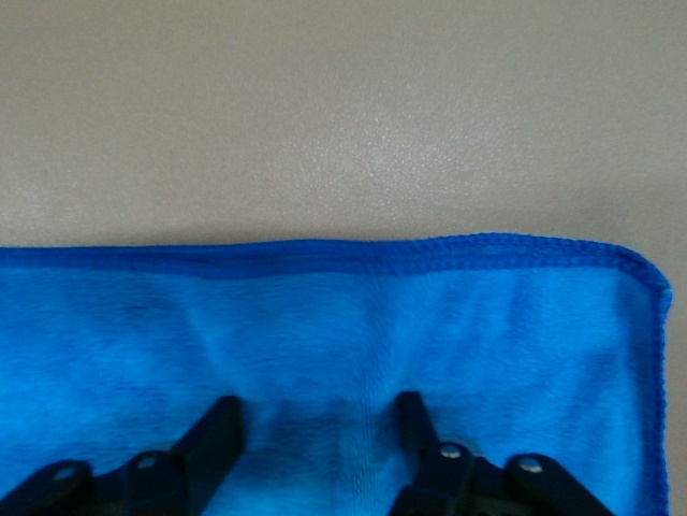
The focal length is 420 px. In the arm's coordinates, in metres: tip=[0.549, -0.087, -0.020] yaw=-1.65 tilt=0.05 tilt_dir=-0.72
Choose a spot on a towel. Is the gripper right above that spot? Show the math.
Towel: pixel (526, 338)
Going straight down, the gripper lands at: (318, 411)
Gap right in the picture ≈ 0.072 m
Gap up in the picture ≈ 0.034 m
Picture right, in the arm's axes = (cos(yaw), sin(yaw)) = (cos(-1.65), sin(-1.65)) = (-0.079, -0.997)
Picture up, in the arm's axes = (-sin(yaw), cos(yaw)) = (0.997, -0.079)
Move = gap right × picture right + gap up × picture up = 0.072 × (-0.079, -0.997) + 0.034 × (0.997, -0.079) = (0.028, -0.074) m
New position = tip + move = (0.549, -0.087) + (0.028, -0.074) = (0.577, -0.161) m
Distance to move = √(0.028² + (-0.074)²) = 0.079 m
Lined up (within 0.02 m)? 0.079 ≥ 0.02, so no
